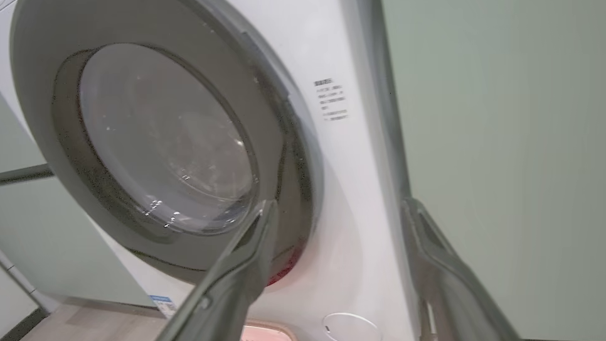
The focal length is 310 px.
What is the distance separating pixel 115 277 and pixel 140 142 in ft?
1.468

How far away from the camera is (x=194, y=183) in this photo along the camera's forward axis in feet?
1.806

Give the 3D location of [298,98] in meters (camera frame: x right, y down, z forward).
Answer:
(-0.004, -0.083, 0.364)

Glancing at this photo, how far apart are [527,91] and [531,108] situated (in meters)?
0.019

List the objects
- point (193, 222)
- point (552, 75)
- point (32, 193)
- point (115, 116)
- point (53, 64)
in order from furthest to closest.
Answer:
1. point (32, 193)
2. point (193, 222)
3. point (115, 116)
4. point (53, 64)
5. point (552, 75)

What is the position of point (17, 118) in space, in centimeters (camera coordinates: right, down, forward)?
(-49.8, -9.1, 58.0)

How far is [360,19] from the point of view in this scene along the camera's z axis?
1.021 feet

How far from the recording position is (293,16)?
320 millimetres

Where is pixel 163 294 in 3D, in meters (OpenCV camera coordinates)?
(-0.321, 0.287, 0.732)

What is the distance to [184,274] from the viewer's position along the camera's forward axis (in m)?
0.568

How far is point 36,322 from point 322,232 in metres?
1.210

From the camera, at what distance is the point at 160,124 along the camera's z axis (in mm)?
507

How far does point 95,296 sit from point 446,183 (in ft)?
3.298

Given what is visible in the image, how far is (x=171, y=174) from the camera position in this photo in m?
0.567

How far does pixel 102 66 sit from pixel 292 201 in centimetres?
34.0

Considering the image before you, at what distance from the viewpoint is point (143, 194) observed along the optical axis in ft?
1.950

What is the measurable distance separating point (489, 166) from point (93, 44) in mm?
517

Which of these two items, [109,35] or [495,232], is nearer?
[495,232]

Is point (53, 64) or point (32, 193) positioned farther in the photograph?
point (32, 193)

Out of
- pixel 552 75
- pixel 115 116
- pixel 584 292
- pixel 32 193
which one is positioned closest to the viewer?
pixel 552 75

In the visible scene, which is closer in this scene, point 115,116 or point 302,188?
point 302,188

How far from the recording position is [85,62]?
46.1 cm

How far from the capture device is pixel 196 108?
452mm
